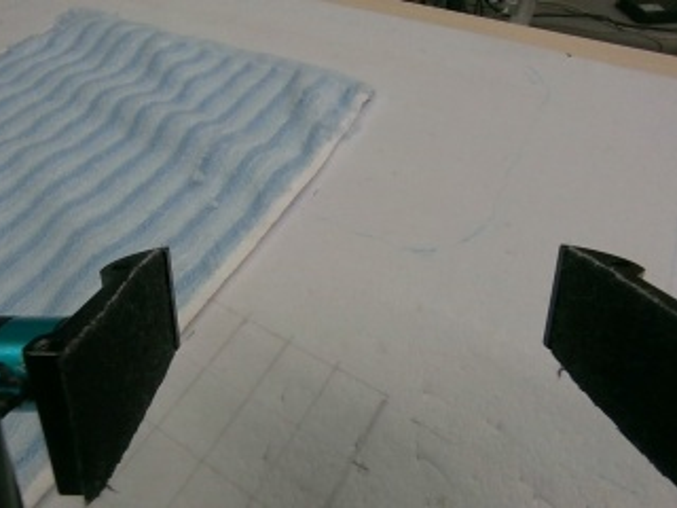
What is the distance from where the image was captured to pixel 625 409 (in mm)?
81

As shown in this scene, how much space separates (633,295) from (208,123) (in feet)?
0.735

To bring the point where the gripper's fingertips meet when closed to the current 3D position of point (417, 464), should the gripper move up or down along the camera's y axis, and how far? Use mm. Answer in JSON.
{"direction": "down", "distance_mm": 56}

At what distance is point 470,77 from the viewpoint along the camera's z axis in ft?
0.920

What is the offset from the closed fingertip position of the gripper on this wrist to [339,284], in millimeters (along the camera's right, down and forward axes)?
(-2, 6, 68)

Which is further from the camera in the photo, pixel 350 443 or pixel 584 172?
pixel 584 172

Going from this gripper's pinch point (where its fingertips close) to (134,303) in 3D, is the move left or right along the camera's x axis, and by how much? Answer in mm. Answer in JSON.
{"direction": "left", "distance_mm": 40}

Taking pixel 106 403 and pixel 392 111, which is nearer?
pixel 106 403

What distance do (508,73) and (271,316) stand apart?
21.6 cm

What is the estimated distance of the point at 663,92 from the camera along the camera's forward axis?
27.0 centimetres

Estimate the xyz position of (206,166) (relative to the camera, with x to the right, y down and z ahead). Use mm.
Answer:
(-66, -44, 227)

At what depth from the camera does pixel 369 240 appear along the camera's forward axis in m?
0.196

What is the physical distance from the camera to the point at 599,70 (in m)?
0.286

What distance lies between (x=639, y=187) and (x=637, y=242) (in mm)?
37

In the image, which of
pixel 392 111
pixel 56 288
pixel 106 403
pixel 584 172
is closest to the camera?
pixel 106 403

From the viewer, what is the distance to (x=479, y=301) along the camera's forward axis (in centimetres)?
17.6

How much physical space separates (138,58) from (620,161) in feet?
0.959

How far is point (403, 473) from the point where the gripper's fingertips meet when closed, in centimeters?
6.5

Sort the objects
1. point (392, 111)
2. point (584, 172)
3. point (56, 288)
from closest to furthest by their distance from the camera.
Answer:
point (56, 288) → point (584, 172) → point (392, 111)

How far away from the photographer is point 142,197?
0.211 metres

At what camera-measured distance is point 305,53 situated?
30.1 centimetres

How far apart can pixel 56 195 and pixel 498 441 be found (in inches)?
8.28

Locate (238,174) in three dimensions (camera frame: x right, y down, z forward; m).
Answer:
(-0.049, -0.039, 0.222)

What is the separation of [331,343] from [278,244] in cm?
5.2

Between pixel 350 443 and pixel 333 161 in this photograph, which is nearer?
pixel 350 443

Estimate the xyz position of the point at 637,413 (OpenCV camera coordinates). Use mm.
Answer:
(49, 26, 78)

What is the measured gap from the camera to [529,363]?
6.31 inches
